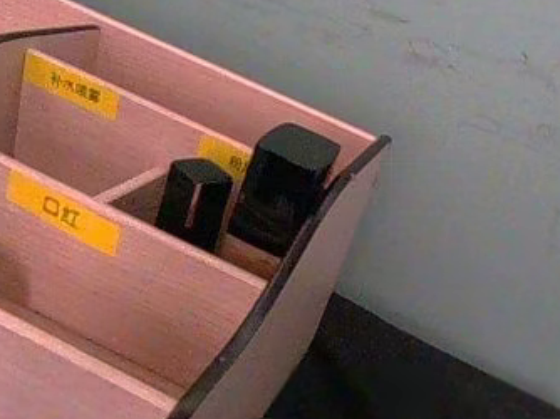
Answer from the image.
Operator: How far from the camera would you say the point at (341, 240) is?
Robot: 0.323m
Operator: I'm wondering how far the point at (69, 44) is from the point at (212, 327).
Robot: 0.174m
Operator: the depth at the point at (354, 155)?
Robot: 0.328m
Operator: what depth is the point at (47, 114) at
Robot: 0.332m
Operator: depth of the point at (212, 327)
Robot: 0.260m
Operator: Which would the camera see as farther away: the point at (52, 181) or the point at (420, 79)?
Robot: the point at (420, 79)
